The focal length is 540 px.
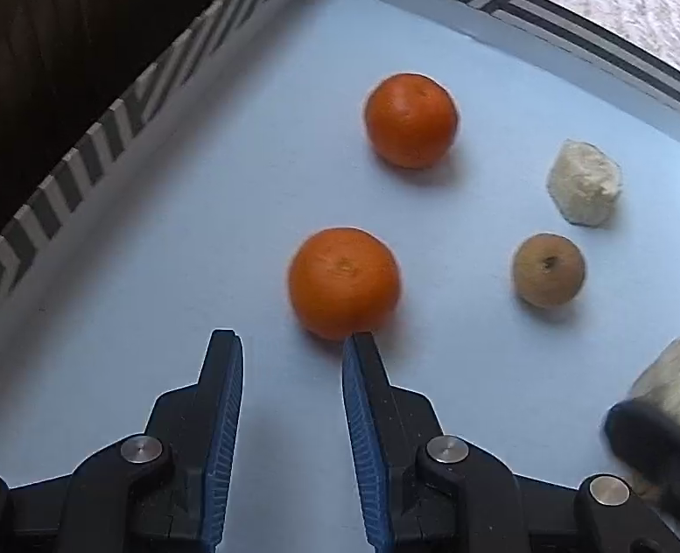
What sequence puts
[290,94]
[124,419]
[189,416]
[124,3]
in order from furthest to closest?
[124,3] > [290,94] > [124,419] > [189,416]

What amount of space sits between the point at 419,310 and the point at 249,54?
0.123m

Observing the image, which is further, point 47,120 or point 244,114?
point 47,120

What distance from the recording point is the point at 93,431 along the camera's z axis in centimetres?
13.2

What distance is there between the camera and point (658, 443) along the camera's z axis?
106 millimetres

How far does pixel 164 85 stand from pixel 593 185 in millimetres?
155

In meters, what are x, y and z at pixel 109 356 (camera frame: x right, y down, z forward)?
(-0.065, 0.024, 0.143)

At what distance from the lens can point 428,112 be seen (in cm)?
17.3

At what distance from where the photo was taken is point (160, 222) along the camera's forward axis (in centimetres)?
16.6

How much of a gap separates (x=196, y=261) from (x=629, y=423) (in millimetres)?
130

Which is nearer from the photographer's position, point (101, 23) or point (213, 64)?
point (213, 64)

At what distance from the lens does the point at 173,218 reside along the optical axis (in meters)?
0.167

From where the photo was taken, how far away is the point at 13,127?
0.266 meters

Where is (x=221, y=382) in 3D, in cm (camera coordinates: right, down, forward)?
(-2.2, 2.1, 10.1)

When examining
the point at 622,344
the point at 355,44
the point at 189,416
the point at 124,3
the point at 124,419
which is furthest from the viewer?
the point at 124,3

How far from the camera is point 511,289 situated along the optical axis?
0.177m

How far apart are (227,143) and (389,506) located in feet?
0.476

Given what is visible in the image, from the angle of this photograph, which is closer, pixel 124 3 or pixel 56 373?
pixel 56 373

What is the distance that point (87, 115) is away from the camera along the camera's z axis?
343 millimetres

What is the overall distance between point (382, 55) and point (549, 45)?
0.083m

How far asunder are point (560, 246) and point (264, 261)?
93 mm

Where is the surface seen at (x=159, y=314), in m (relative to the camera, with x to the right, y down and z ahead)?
(-0.052, 0.012, 0.152)

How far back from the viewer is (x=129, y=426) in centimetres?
13.5
